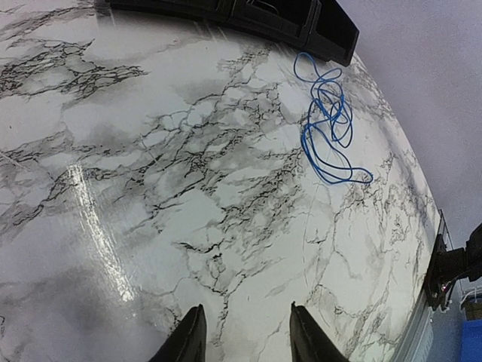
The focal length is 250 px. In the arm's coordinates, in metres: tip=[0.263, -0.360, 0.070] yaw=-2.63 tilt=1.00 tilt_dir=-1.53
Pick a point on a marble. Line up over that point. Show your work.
Marble: at (161, 191)
Spot straight below the gripper: (191, 308)
Offset right in the picture ≈ -0.024 m
Offset up in the picture ≈ 0.071 m
Picture right, in the arm's axes = (cos(yaw), sin(yaw)) = (cos(-2.63), sin(-2.63)) = (-0.872, -0.490)
Picture up, in the arm's axes = (-sin(yaw), cos(yaw)) = (0.490, -0.872)
Move = offset right × picture right + offset up × picture up = -0.024 × (-0.872, -0.490) + 0.071 × (0.490, -0.872) = (0.056, -0.050) m
Goal = tip + move = (0.263, -0.360) + (0.056, -0.050) = (0.319, -0.410) m
Length of the move = √(0.056² + (-0.050)²) = 0.075 m
Lined up to begin with (within 0.02 m)? 0.075 ≥ 0.02, so no
